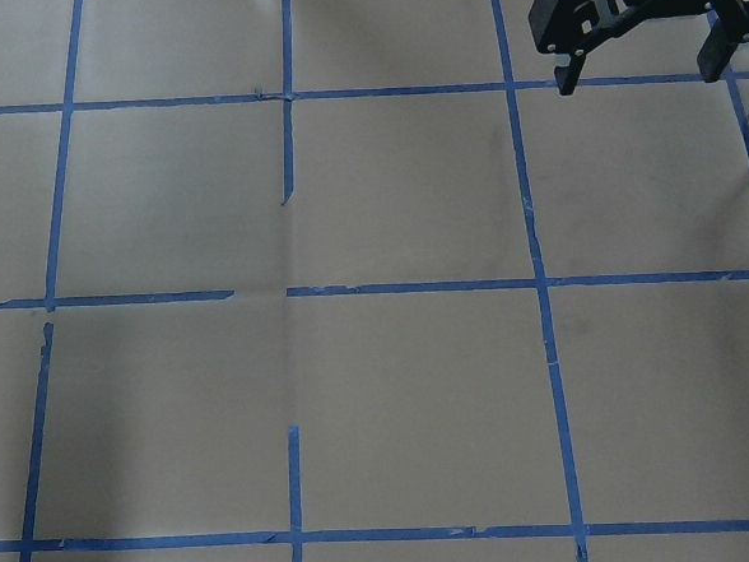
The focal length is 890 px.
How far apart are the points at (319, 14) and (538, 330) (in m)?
0.45
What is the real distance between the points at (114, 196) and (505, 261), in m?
0.41
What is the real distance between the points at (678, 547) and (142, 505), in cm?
46.9
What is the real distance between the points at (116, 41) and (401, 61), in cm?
33.0
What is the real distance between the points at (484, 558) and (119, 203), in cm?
50.5
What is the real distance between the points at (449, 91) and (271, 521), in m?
0.50
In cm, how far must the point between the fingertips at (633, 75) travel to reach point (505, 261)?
33.1
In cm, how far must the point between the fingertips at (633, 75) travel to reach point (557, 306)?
33.2
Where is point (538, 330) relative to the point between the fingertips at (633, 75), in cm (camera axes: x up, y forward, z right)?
-17.1, 28.3, 2.4
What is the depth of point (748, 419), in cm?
80.7
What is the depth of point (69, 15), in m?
1.04
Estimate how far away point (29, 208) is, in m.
0.94
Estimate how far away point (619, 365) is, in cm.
83.5
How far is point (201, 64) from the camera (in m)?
1.00
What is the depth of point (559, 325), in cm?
85.4
